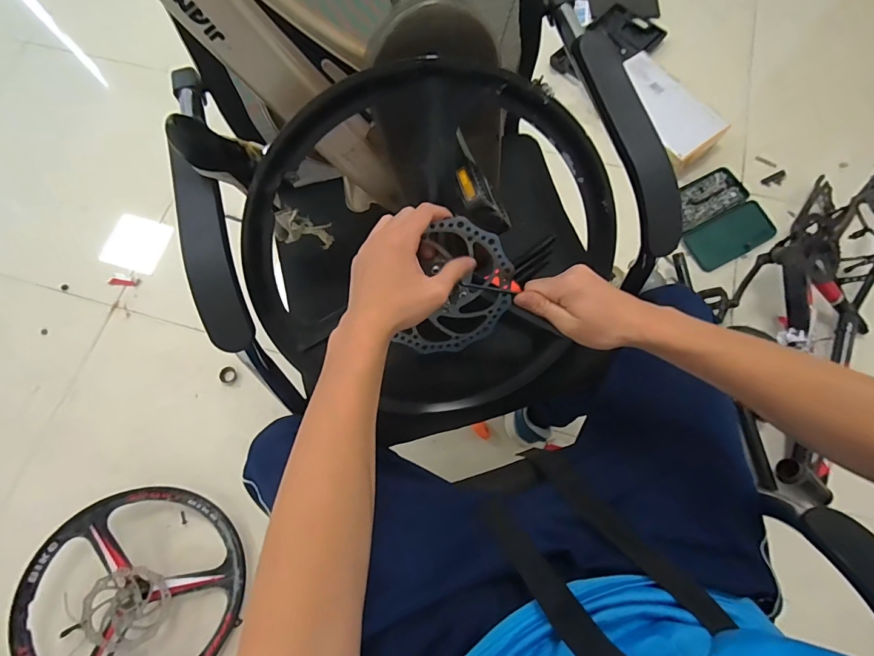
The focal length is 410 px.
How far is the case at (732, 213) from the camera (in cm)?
115.8
